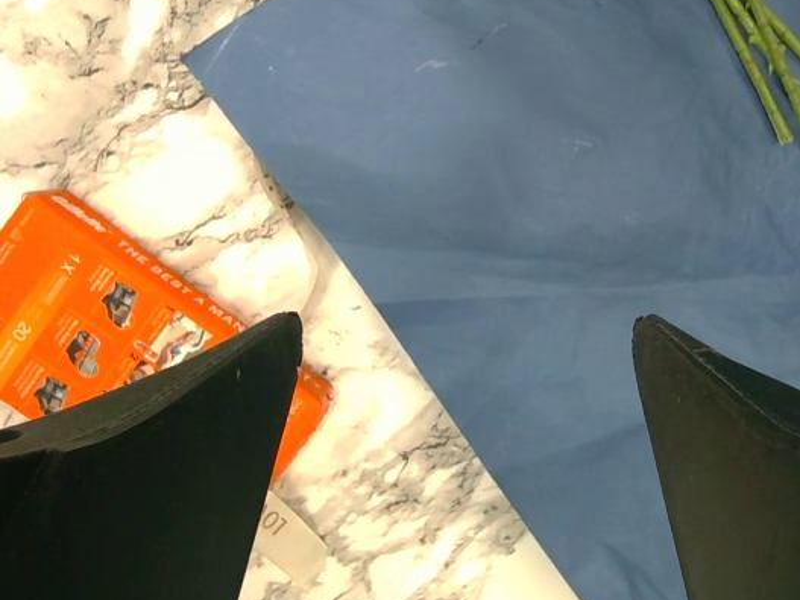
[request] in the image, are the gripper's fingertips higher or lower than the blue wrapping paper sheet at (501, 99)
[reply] Lower.
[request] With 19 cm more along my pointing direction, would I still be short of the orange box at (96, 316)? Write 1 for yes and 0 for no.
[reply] 0
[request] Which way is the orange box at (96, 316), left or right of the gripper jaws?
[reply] Left.
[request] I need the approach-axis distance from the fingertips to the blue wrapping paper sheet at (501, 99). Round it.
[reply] 0.17 m.
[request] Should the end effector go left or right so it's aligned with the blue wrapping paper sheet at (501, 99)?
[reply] Right.
